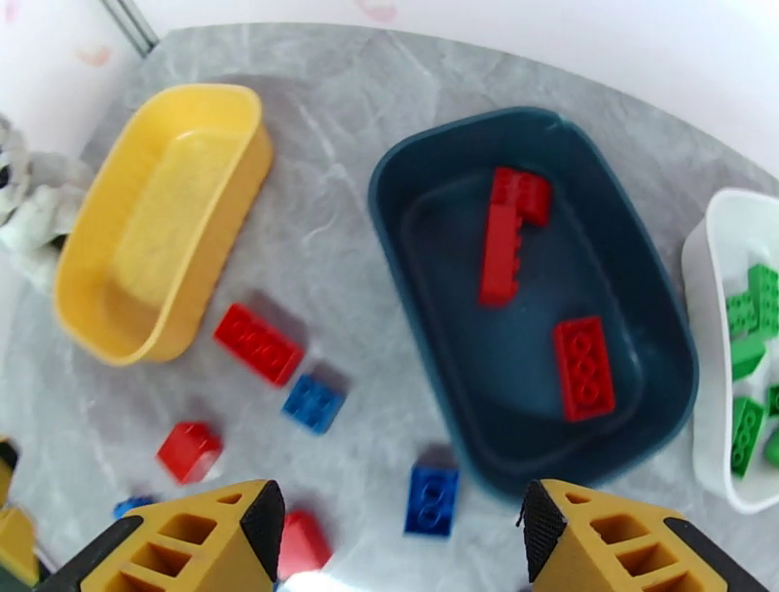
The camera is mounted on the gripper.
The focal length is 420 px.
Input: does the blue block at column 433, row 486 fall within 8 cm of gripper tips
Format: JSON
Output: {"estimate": false}
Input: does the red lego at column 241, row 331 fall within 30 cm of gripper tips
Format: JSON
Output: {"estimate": true}
